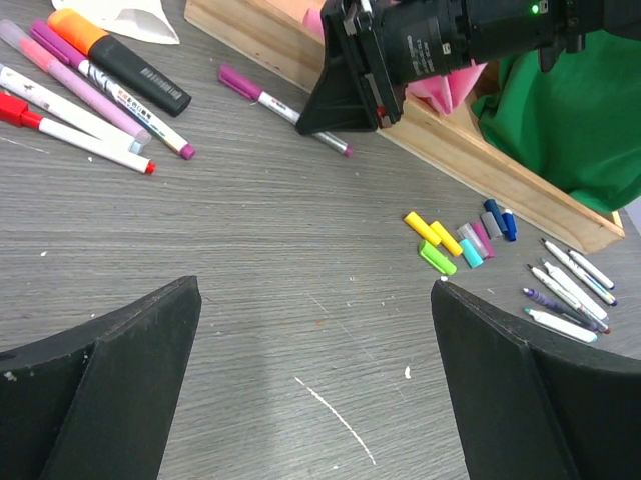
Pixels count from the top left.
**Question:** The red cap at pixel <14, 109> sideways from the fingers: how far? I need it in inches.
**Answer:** I'd say 7.4 in to the left.

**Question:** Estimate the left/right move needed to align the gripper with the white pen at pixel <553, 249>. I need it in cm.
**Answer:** My estimate is 29.3 cm to the right.

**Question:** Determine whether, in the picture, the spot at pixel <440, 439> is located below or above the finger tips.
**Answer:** The spot at pixel <440, 439> appears below the finger tips in the picture.

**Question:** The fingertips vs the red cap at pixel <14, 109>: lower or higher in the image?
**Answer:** The fingertips are lower in the image.

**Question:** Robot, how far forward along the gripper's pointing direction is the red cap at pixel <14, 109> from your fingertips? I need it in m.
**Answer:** About 0.132 m, forward only.

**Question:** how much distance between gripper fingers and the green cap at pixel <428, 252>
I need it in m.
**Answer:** Estimated at 0.242 m.

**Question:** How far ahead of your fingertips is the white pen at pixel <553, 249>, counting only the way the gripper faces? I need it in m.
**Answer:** 0.221 m more.

